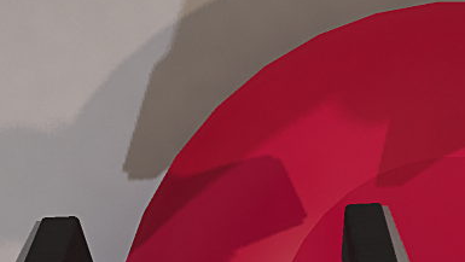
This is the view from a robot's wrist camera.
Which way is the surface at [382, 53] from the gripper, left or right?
right

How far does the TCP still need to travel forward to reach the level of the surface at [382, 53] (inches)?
1.4

